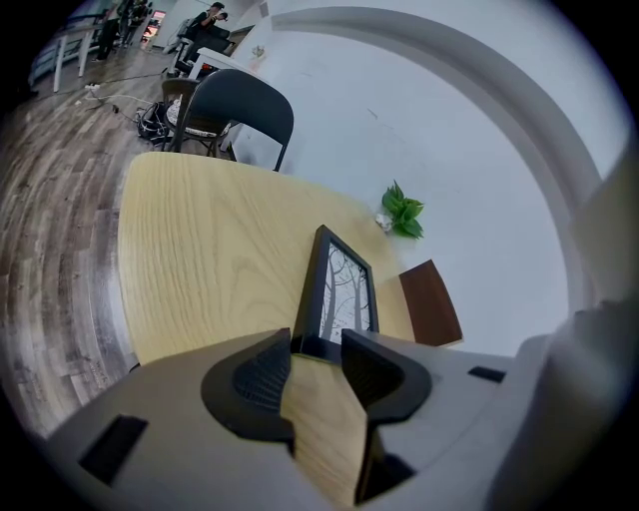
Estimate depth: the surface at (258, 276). 119 mm
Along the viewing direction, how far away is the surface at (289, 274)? 142 mm
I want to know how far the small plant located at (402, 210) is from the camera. 440 mm
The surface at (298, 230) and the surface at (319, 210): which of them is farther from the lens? The surface at (319, 210)
